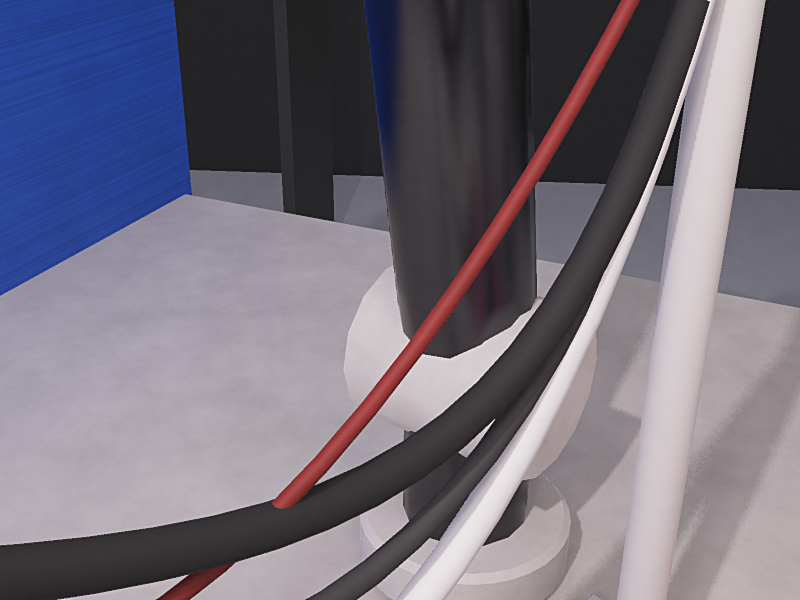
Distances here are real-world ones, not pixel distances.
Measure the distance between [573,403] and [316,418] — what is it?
248 millimetres

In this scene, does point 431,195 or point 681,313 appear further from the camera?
point 431,195

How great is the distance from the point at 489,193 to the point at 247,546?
247 mm

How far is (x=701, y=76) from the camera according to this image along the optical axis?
34.0 centimetres

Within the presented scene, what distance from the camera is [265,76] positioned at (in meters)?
3.37

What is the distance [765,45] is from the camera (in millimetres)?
3187

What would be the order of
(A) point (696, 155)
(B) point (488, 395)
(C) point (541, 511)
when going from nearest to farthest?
(B) point (488, 395) < (A) point (696, 155) < (C) point (541, 511)

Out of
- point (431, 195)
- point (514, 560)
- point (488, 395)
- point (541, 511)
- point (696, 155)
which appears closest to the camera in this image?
point (488, 395)

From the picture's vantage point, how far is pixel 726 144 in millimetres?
347

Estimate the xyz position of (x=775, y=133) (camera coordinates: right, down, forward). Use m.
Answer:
(1.235, -0.548, 3.310)

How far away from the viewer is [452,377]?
0.50 metres

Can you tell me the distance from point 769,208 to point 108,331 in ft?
9.21

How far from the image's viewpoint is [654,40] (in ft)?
10.52

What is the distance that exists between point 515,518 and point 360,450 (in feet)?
0.54

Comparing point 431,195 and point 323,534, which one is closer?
point 431,195

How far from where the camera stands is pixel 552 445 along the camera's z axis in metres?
0.54

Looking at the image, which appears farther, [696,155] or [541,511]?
[541,511]

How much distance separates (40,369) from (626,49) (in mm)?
2769

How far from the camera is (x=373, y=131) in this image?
3420 millimetres

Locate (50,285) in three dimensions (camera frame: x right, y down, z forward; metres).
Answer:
(-0.324, -0.013, 0.933)

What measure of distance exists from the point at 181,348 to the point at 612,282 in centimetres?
56.1

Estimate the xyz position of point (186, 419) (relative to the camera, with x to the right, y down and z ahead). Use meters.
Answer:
(-0.156, 0.087, 0.736)

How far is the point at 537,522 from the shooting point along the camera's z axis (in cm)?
58.0
